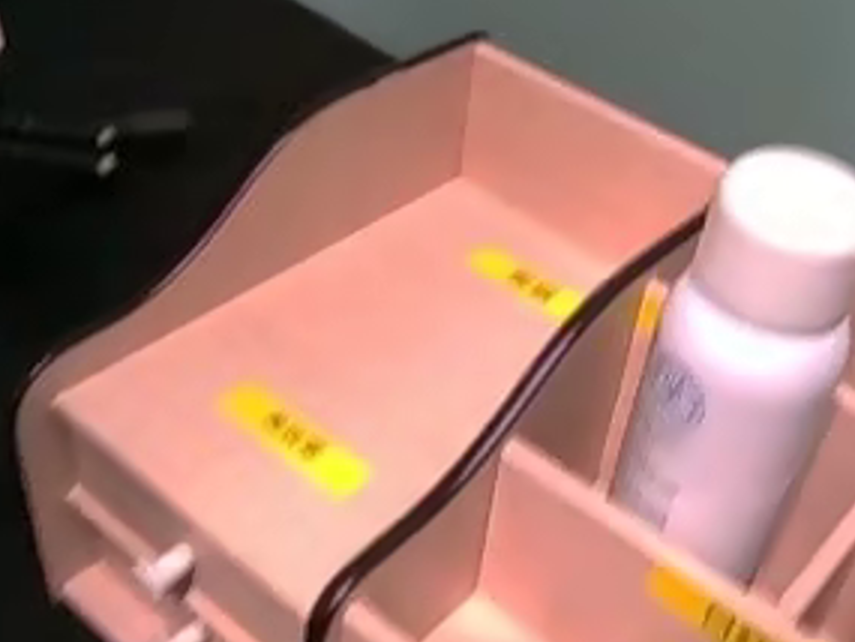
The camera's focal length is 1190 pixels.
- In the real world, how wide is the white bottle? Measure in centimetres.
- 4.0 cm
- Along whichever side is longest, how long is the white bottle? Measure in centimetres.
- 10.2 cm
